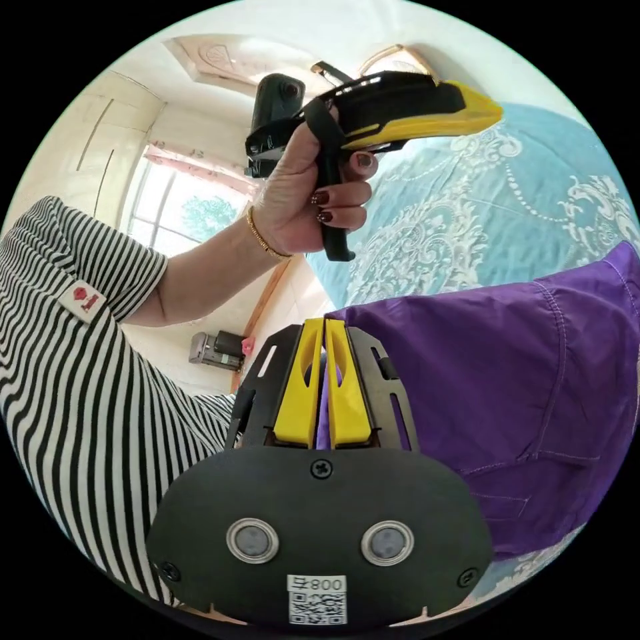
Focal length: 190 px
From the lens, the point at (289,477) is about 4.2 centimeters away.
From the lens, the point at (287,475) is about 4.3 centimeters away.
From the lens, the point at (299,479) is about 4.2 centimeters away.
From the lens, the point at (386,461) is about 4.6 centimeters away.
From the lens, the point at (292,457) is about 4.7 centimeters away.
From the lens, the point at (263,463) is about 4.5 centimeters away.
